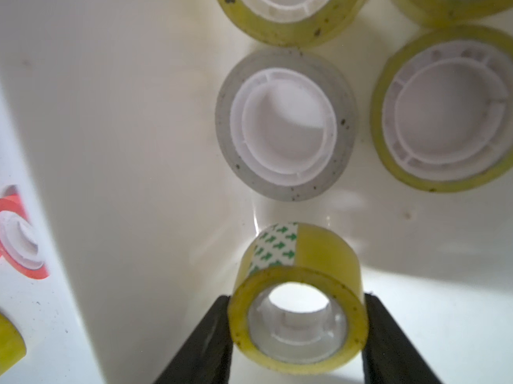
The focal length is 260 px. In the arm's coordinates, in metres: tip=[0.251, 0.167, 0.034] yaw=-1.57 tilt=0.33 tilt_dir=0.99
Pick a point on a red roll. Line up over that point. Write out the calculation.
Red roll: pixel (12, 231)
Spot straight below the gripper: (295, 308)
Offset right in the picture ≈ -0.199 m
Offset up in the picture ≈ -0.018 m, after correcting for the viewing angle (in raw pixels, the point is above the landing spot)
Picture right, in the arm's axes = (cos(yaw), sin(yaw)) = (cos(-1.57), sin(-1.57)) = (0.001, -1.000)
Picture up, in the arm's axes = (-sin(yaw), cos(yaw)) = (1.000, 0.001)
Move = offset right * picture right + offset up * picture up = -0.199 * (0.001, -1.000) + (-0.018) * (1.000, 0.001) = (-0.018, 0.199) m
Goal = tip + move = (0.251, 0.167) + (-0.018, 0.199) = (0.233, 0.366) m
Distance to move = sqrt((-0.018)^2 + 0.199^2) = 0.200 m
Lined up before moving (within 0.02 m)? 0.200 >= 0.02, so no
